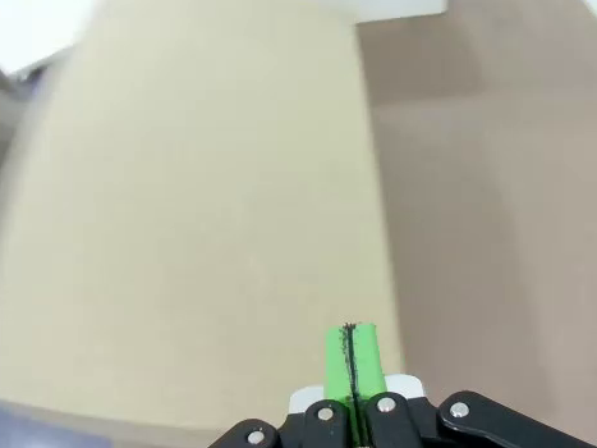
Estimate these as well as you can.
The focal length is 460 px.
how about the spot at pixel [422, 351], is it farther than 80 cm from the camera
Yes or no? No
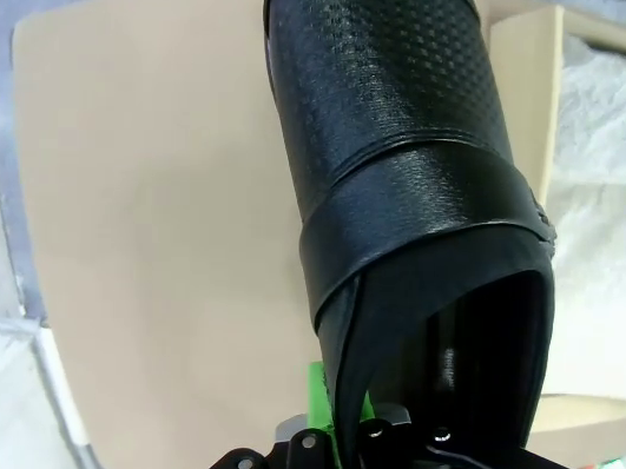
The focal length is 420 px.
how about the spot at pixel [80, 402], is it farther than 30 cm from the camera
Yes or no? Yes
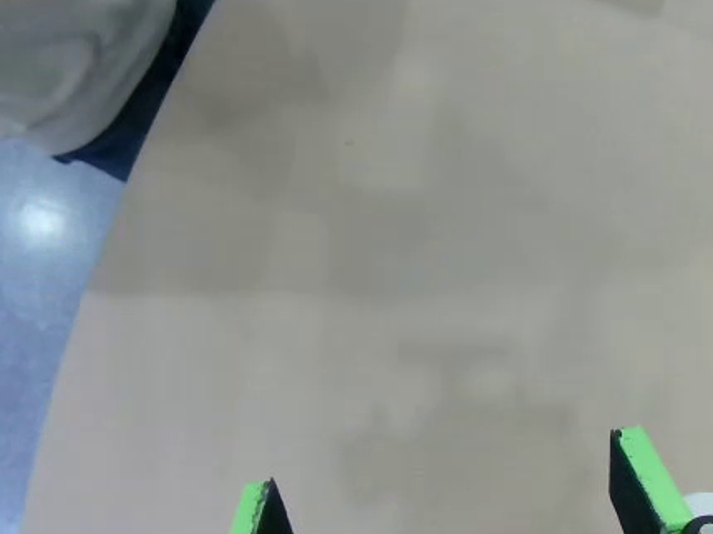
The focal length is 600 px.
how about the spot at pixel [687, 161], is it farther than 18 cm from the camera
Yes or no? Yes
